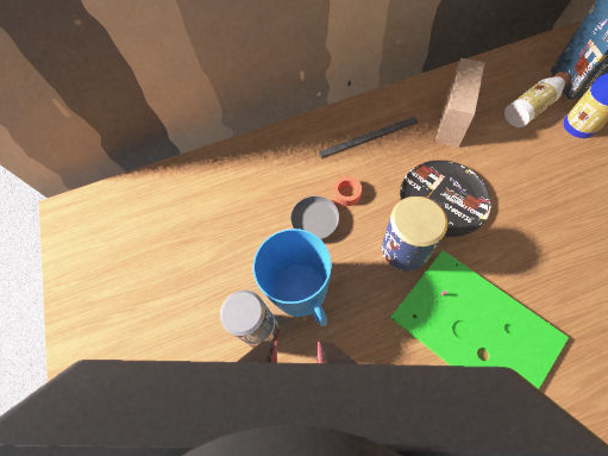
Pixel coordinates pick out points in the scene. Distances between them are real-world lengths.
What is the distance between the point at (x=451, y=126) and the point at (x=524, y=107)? 13.4 cm.
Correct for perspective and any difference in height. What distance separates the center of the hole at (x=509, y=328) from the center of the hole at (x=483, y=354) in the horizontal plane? 5.4 cm.
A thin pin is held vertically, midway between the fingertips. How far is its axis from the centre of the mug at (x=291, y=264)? 13.8 cm.
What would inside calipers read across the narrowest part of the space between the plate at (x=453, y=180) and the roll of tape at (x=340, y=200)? 6.4 cm.
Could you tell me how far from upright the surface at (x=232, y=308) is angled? 90 deg.
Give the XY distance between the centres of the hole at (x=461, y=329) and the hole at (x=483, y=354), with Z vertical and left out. 4.1 cm.
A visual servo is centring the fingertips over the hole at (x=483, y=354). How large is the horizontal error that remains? 22.6 cm.
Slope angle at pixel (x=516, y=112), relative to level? 89 deg.
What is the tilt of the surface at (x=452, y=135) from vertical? 0 deg.
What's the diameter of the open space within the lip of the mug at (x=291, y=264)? 9.4 cm.
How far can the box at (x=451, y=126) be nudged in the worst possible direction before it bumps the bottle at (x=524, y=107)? 6.2 cm.
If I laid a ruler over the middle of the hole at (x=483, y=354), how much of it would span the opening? 1.8 cm.
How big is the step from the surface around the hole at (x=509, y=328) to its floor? 0.5 cm.
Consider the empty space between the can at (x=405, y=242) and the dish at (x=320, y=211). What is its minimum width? 7.5 cm.
